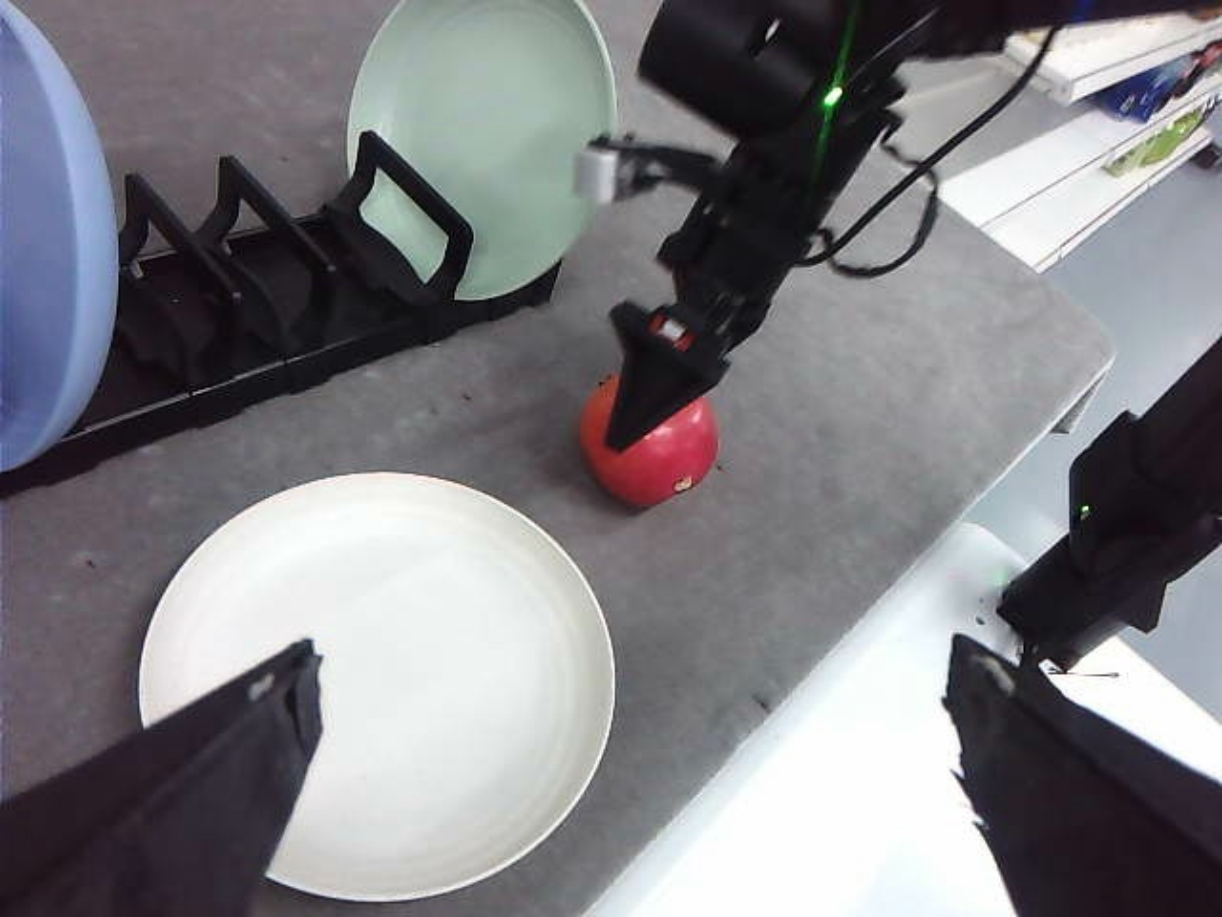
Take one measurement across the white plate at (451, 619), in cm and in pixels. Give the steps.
Physical span: about 20.6 cm
Edges: (250, 509), (528, 851)
Apparent span = sqrt((528 - 250)^2 + (851 - 509)^2) = 441 px
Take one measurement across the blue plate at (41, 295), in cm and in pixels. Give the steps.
Physical span: about 14.4 cm
Edges: (59, 58), (59, 438)
Apparent span = 438 - 58 = 380 px
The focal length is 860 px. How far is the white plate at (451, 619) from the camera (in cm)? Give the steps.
Distance = focal length * physical span / apparent span = 860 * 20.6 / 441 = 40.2 cm
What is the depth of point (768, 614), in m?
0.51
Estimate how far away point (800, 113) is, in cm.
35.4
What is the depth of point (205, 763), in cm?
9.1
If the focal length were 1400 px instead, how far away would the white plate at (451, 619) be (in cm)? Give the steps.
Distance = focal length * physical span / apparent span = 1400 * 20.6 / 441 = 65.4 cm
